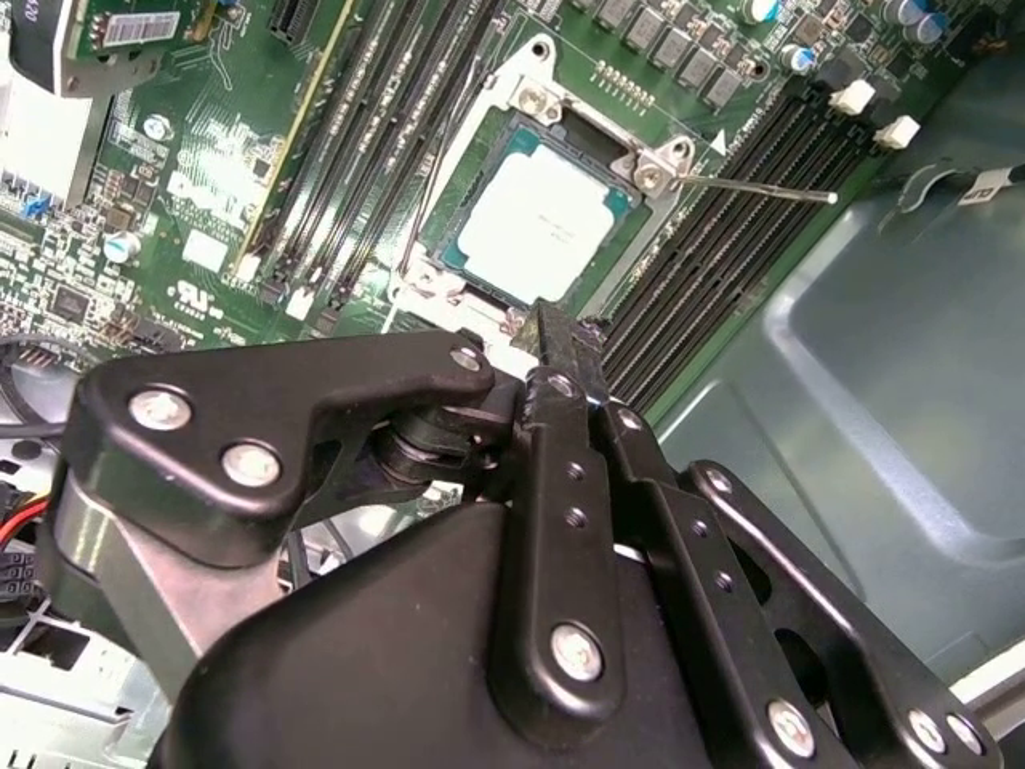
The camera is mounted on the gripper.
> The cpu is how far from the camera?
21.1 centimetres
> Would the cpu make it through a 10 centimetres-wide passage? Write 1 for yes and 0 for no.
1
